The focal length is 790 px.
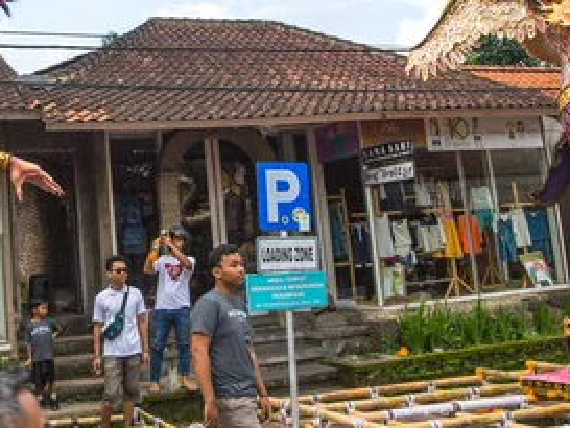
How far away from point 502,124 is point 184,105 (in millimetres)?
5327

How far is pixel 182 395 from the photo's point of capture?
8928 mm

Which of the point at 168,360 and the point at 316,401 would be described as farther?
the point at 168,360

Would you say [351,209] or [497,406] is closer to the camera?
[497,406]

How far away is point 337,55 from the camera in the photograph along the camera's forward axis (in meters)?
15.2

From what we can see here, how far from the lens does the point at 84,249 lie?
39.1ft

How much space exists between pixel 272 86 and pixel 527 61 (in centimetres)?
1879

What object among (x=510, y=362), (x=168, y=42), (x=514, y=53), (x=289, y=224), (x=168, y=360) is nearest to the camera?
(x=289, y=224)

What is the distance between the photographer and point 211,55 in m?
14.4

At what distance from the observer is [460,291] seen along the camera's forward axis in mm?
12817

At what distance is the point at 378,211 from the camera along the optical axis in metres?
12.2

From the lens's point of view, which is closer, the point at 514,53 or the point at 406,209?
the point at 406,209

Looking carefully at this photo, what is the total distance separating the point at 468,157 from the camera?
13169 mm

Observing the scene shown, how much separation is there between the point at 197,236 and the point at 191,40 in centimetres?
456

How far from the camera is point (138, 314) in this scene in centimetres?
795

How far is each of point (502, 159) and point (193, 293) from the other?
18.3 feet

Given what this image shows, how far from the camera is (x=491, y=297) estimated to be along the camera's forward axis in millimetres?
12785

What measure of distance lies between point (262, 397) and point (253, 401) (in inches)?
9.6

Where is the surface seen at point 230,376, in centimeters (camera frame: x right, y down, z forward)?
(-31, 92, 445)

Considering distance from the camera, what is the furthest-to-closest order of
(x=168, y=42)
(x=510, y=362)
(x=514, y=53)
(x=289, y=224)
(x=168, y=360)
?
1. (x=514, y=53)
2. (x=168, y=42)
3. (x=510, y=362)
4. (x=168, y=360)
5. (x=289, y=224)

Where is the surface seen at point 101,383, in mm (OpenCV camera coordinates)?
(-2248, 2066, 9472)

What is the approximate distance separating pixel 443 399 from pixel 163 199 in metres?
5.46

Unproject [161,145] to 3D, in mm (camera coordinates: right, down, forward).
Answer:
(-1858, -1037, 11682)
